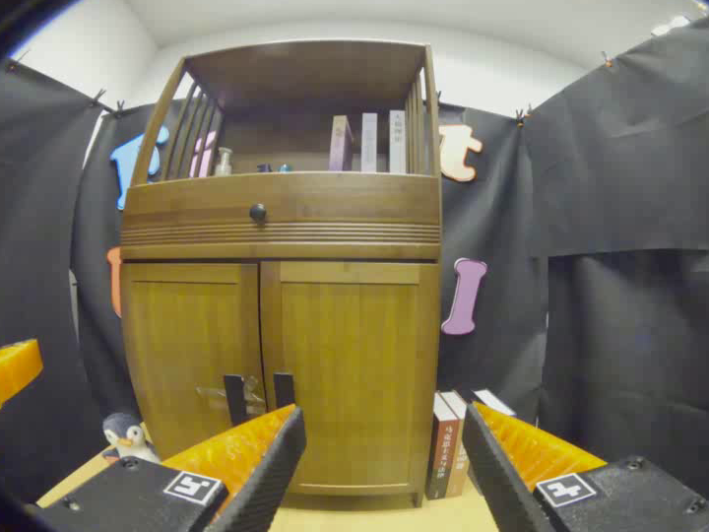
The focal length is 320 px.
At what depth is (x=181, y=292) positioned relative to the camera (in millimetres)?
463

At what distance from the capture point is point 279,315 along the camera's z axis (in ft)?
1.536

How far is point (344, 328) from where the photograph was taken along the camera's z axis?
46.8 centimetres

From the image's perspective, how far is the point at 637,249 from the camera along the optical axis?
0.562 m

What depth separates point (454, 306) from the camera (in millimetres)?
1059

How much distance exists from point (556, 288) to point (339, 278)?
90.9cm

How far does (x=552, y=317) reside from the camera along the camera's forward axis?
0.990m

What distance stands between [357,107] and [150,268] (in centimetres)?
78.6

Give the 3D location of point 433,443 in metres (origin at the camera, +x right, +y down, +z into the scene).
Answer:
(0.150, 0.399, 0.513)

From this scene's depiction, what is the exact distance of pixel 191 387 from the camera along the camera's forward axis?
18.05 inches

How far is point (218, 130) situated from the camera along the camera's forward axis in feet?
2.761

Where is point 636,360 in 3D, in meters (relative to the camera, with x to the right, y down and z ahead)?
(0.722, 0.263, 0.525)

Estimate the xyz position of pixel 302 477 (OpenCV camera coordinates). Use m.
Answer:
(-0.111, 0.445, 0.458)

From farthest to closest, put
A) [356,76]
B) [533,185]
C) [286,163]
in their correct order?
[533,185] > [286,163] > [356,76]

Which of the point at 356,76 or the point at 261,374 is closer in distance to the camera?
the point at 261,374

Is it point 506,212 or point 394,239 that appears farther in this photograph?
point 506,212

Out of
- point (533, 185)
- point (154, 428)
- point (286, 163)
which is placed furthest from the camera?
point (533, 185)

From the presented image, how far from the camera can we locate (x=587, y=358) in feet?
2.333

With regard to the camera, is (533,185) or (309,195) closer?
(309,195)

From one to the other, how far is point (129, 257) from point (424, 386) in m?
0.566

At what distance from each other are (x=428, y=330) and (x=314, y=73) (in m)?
0.783

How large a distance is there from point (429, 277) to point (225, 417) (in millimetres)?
446

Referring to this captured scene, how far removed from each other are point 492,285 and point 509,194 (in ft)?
1.396
